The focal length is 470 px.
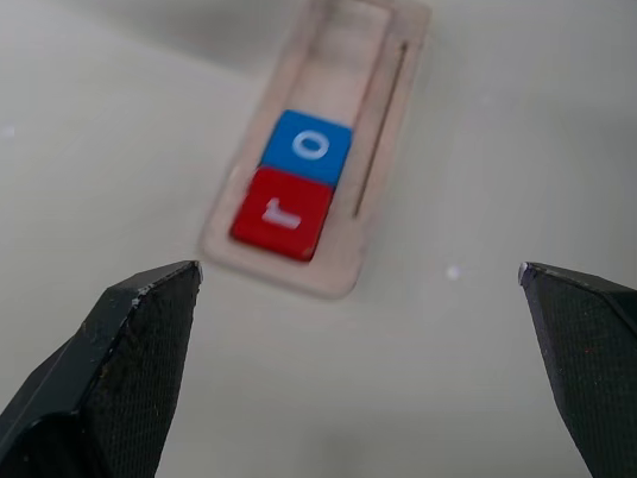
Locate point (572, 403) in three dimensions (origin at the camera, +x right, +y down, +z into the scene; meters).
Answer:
(0.045, 0.029, 0.082)

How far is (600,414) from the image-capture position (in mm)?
74

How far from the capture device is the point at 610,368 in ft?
0.234

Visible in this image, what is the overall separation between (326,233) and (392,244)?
2.7 centimetres

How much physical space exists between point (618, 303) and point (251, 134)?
15.4 cm

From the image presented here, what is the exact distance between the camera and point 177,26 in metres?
0.218

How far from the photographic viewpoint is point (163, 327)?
0.261 ft

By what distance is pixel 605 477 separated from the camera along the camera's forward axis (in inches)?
2.86

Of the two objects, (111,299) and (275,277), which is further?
(275,277)

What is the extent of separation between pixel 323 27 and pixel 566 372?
0.644ft

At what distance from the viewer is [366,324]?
169 mm

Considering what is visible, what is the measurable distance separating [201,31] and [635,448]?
0.222 metres

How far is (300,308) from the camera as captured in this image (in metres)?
0.168

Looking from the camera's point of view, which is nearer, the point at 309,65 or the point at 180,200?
the point at 180,200

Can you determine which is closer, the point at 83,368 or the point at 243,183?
the point at 83,368

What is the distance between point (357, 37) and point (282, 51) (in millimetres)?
38

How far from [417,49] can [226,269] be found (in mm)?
145

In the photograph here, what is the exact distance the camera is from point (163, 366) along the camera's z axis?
0.258 ft

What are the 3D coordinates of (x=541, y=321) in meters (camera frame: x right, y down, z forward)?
(0.045, 0.017, 0.093)

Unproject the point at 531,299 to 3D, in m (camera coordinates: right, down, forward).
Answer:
(0.045, 0.013, 0.097)

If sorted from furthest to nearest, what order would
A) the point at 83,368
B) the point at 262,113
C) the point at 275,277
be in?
1. the point at 262,113
2. the point at 275,277
3. the point at 83,368

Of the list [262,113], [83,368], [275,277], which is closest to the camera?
[83,368]

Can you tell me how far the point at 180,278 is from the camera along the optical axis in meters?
0.090
